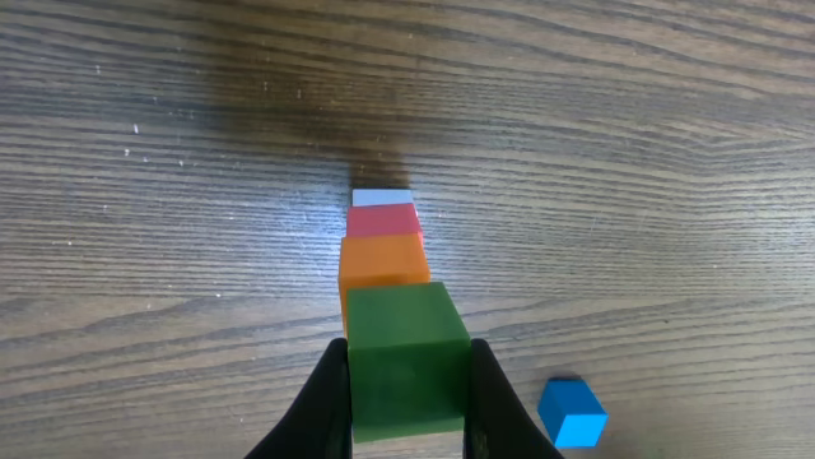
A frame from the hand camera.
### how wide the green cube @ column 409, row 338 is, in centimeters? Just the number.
2.5

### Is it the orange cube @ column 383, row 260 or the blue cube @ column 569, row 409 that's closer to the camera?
orange cube

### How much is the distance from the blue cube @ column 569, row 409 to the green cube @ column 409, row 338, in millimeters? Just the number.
187

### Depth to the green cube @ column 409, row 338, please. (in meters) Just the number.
0.087

